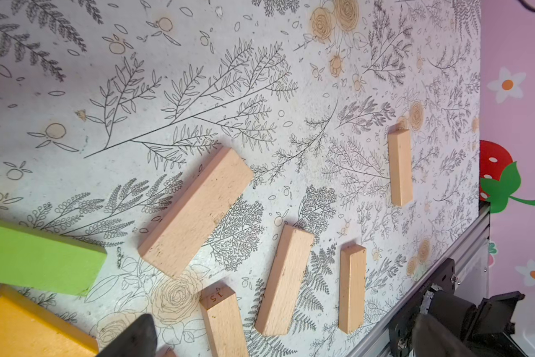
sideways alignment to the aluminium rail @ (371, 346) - 111 millimeters right
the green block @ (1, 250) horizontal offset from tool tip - 139 millimeters left
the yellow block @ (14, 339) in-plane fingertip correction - 138 millimeters left / 48 millimeters down
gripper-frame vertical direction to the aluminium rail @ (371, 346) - down
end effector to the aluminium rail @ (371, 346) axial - 170 millimeters
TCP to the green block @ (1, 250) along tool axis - 42 millimeters
